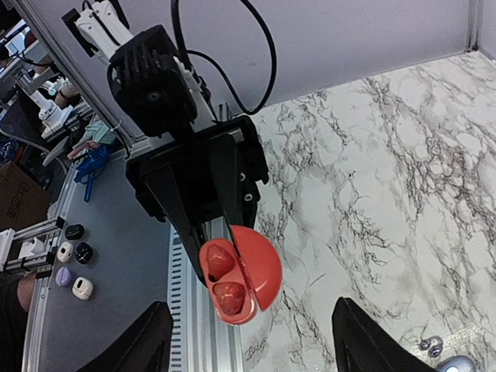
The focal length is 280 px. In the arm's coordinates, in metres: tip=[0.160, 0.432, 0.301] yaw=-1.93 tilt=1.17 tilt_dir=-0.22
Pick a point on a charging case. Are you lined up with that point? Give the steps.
Charging case: pixel (256, 271)
Spot straight below the gripper: (323, 351)
Gap right in the image ≈ -0.006 m
Gap up in the image ≈ 0.027 m
Image right, in the arm's axes = (cos(yaw), sin(yaw)) = (cos(-1.93), sin(-1.93)) = (-0.352, -0.936)
Image up, in the arm's axes = (-sin(yaw), cos(yaw)) = (0.936, -0.352)
Move = gap right × image right + gap up × image up = -0.006 × (-0.352, -0.936) + 0.027 × (0.936, -0.352) = (0.027, -0.004) m
New position = tip + move = (0.160, 0.432) + (0.027, -0.004) = (0.187, 0.428) m
Distance to move = √(0.027² + (-0.004)²) = 0.027 m
Lined up (within 0.02 m)? 0.027 ≥ 0.02, so no
